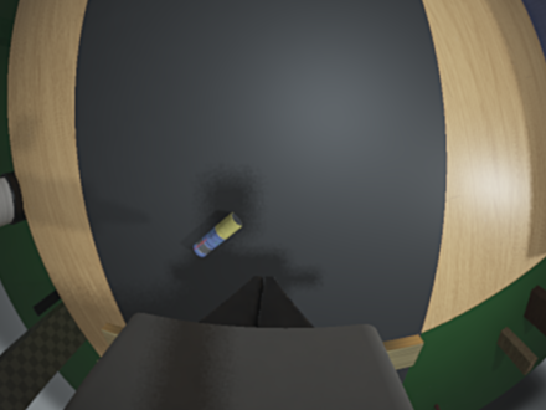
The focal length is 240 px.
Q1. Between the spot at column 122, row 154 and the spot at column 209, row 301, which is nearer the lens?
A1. the spot at column 122, row 154

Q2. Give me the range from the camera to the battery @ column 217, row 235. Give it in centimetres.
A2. 20.1 centimeters

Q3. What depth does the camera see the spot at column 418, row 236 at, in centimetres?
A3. 20.3 centimeters

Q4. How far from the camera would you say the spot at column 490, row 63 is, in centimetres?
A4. 14.9 centimeters

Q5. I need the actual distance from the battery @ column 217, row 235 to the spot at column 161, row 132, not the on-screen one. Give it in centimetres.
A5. 10.8 centimeters

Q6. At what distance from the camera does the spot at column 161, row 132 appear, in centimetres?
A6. 19.7 centimeters

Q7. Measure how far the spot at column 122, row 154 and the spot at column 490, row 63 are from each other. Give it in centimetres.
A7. 41.3 centimeters

